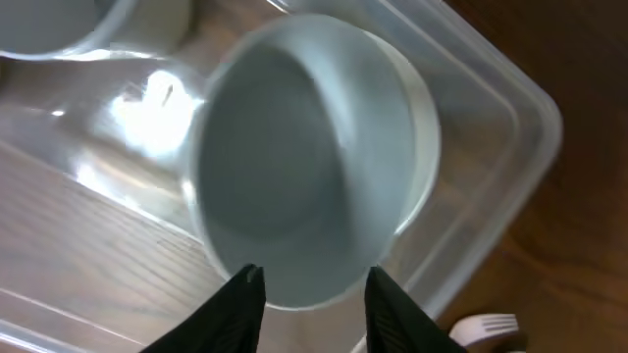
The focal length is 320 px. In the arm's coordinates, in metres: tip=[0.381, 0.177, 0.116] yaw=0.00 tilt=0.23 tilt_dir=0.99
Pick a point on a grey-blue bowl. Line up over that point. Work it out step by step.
Grey-blue bowl: pixel (305, 167)
Going straight down, the gripper lands at: (289, 191)
Gap right in the picture ≈ 0.010 m
Gap up in the picture ≈ 0.015 m
Picture right, in the arm's axes = (cos(yaw), sin(yaw)) = (cos(0.00), sin(0.00)) = (1.000, 0.000)
Picture up, in the arm's axes = (-sin(yaw), cos(yaw)) = (0.000, 1.000)
Move = gap right * picture right + gap up * picture up = 0.010 * (1.000, 0.000) + 0.015 * (0.000, 1.000) = (0.010, 0.015) m
New position = tip + move = (0.381, 0.177) + (0.010, 0.015) = (0.391, 0.192) m
Distance to move = sqrt(0.010^2 + 0.015^2) = 0.018 m
Lined up before moving (within 0.02 m)? 0.018 < 0.02, so yes
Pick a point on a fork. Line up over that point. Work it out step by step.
Fork: pixel (486, 324)
Going straight down, the gripper lands at: (289, 191)
Gap right in the picture ≈ 0.167 m
Gap up in the picture ≈ -0.129 m
Picture right, in the arm's axes = (cos(yaw), sin(yaw)) = (cos(0.00), sin(0.00)) = (1.000, 0.000)
Picture up, in the arm's axes = (-sin(yaw), cos(yaw)) = (0.000, 1.000)
Move = gap right * picture right + gap up * picture up = 0.167 * (1.000, 0.000) + (-0.129) * (0.000, 1.000) = (0.167, -0.129) m
New position = tip + move = (0.381, 0.177) + (0.167, -0.129) = (0.548, 0.048) m
Distance to move = sqrt(0.167^2 + (-0.129)^2) = 0.211 m
Lined up before moving (within 0.02 m)? 0.211 >= 0.02, so no
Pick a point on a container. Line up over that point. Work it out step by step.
Container: pixel (530, 109)
Going straight down, the gripper lands at: (289, 191)
Gap right in the picture ≈ 0.170 m
Gap up in the picture ≈ 0.050 m
Picture right, in the arm's axes = (cos(yaw), sin(yaw)) = (cos(0.00), sin(0.00)) = (1.000, 0.000)
Picture up, in the arm's axes = (-sin(yaw), cos(yaw)) = (0.000, 1.000)
Move = gap right * picture right + gap up * picture up = 0.170 * (1.000, 0.000) + 0.050 * (0.000, 1.000) = (0.170, 0.050) m
New position = tip + move = (0.381, 0.177) + (0.170, 0.050) = (0.551, 0.227) m
Distance to move = sqrt(0.170^2 + 0.050^2) = 0.177 m
Lined up before moving (within 0.02 m)? 0.177 >= 0.02, so no
